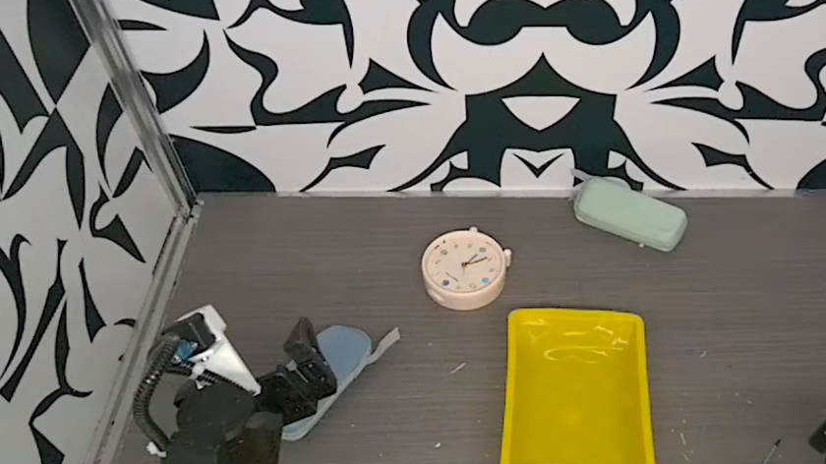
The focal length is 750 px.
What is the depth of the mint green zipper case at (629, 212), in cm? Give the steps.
Endpoints: (574, 188), (684, 235)
Physical span ≈ 19.3 cm
Span in pixels = √((684 - 574)² + (235 - 188)²) = 120 px
Distance = focal length · physical span / span in pixels = 750 · 19.3 / 120 = 120.6 cm
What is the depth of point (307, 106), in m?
1.16
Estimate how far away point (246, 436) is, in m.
0.57
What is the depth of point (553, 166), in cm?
124.0
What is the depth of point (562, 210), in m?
1.22
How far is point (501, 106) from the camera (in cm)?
115.5
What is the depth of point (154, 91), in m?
1.12
